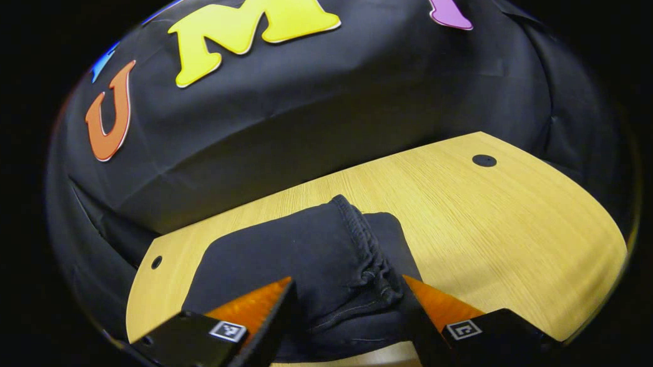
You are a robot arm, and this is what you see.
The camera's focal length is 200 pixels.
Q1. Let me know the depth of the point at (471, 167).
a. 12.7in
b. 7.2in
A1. a. 12.7in

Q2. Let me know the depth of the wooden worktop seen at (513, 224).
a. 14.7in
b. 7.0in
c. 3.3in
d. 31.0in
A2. b. 7.0in

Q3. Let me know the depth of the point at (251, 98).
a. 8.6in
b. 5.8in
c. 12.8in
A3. c. 12.8in

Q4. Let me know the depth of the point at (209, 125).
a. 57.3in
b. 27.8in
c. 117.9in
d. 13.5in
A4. d. 13.5in

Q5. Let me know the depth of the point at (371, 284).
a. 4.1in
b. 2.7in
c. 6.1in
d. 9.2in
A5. c. 6.1in

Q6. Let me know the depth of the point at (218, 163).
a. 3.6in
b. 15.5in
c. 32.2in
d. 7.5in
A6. b. 15.5in

